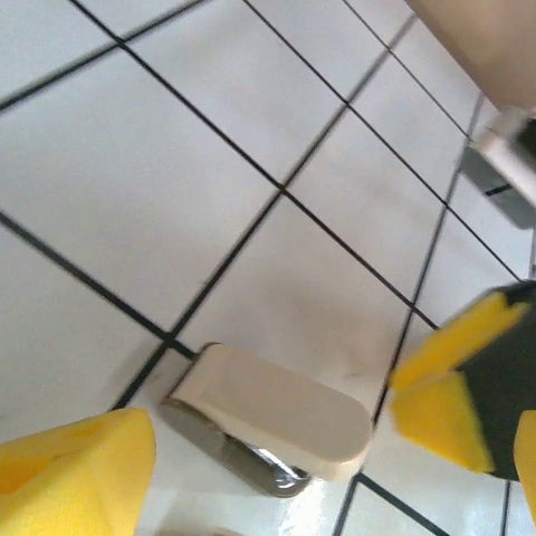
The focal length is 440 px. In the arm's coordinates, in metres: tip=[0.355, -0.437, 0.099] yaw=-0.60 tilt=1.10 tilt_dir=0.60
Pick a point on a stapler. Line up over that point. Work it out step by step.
Stapler: pixel (276, 417)
Where the gripper would land: (189, 465)
Offset right in the image ~ 0.010 m
Offset up in the image ~ 0.010 m
Image right, in the arm's axes = (cos(yaw), sin(yaw)) = (cos(-0.60), sin(-0.60)) = (0.825, -0.565)
Image up, in the arm's axes = (-sin(yaw), cos(yaw)) = (0.565, 0.825)
Move = offset right * image right + offset up * image up = 0.010 * (0.825, -0.565) + 0.010 * (0.565, 0.825) = (0.014, 0.003) m
Target = tip + move = (0.355, -0.437) + (0.014, 0.003) = (0.369, -0.434) m
Length of the move = sqrt(0.014**2 + 0.003**2) = 0.014 m
Lined up to begin with (within 0.02 m)? 0.014 < 0.02, so yes
